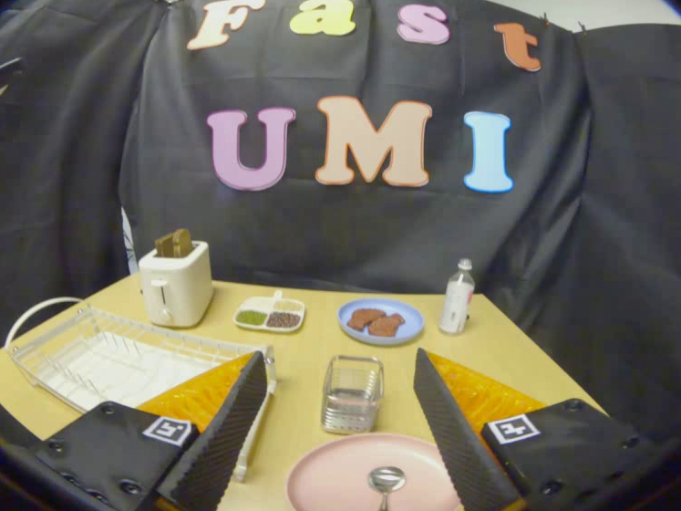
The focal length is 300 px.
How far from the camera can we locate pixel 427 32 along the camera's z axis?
73.1 cm

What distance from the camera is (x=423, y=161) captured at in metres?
0.878

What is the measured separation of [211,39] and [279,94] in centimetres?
44.1

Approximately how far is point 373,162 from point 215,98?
0.613 metres

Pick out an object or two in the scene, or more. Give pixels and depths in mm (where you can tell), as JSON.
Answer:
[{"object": "spoon", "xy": [384, 484]}, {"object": "dish rack", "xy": [123, 358], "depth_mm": 426}, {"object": "pink plate", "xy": [341, 485]}, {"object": "bottle", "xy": [459, 297], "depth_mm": 624}, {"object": "basket", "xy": [352, 395]}, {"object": "toaster", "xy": [175, 286], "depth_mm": 558}]

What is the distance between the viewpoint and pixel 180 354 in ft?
1.595

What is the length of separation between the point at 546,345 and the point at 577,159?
2.773 ft

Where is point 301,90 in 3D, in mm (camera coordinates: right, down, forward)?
(-130, -608, 824)

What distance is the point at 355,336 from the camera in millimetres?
619

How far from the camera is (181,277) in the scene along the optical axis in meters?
0.563

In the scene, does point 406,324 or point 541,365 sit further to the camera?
point 406,324

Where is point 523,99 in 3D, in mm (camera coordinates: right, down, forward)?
(658, -631, 779)

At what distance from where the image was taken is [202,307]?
0.664 m

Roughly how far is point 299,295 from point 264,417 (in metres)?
0.474

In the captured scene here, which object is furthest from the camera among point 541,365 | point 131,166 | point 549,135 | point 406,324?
point 131,166

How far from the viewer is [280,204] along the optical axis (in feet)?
3.087

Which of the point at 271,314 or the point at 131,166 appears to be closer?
the point at 271,314

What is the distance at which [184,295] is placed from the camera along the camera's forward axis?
57.7 cm
